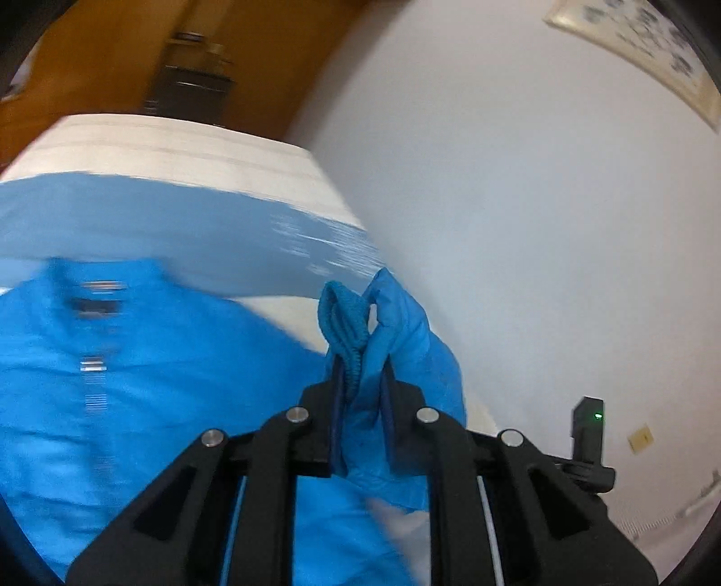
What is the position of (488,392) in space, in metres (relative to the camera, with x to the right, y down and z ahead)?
(0.475, 0.360, 0.913)

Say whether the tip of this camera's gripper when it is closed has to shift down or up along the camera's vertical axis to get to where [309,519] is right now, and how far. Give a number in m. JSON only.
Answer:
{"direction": "down", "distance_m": 0.144}

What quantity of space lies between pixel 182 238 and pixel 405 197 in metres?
1.090

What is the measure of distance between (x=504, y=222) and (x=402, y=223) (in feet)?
1.697

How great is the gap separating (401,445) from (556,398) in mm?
926

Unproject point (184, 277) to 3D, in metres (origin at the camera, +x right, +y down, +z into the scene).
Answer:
(-0.215, -0.024, 0.281)

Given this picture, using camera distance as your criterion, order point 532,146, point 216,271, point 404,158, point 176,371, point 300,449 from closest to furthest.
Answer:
point 300,449
point 176,371
point 216,271
point 532,146
point 404,158

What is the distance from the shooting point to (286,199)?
0.549 meters

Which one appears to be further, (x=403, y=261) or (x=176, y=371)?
(x=403, y=261)

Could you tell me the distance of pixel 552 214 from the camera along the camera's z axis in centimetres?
70.4

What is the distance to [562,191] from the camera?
25.98 inches

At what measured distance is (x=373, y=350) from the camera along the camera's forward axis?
0.109 meters

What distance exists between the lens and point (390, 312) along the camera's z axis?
0.383 feet

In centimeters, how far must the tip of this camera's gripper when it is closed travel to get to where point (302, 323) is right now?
22.1

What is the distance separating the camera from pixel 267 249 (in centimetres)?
40.4

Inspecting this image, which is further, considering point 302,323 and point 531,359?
point 531,359

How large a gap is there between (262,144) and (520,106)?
0.943 metres

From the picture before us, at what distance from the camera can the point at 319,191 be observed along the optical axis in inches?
26.49

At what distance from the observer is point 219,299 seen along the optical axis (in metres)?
0.273

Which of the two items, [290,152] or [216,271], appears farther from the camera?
[290,152]

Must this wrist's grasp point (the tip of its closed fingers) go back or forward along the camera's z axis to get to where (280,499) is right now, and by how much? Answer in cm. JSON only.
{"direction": "back", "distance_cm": 8.7}

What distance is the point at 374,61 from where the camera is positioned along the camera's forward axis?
1397mm

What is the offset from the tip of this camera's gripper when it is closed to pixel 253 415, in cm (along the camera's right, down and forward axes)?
(-9.5, 6.9, 8.1)

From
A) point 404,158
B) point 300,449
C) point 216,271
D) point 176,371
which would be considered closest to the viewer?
point 300,449

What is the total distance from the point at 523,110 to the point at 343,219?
83.0cm

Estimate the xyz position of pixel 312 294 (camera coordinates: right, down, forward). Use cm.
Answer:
(-7.2, -0.4, 38.7)

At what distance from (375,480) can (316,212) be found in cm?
55.8
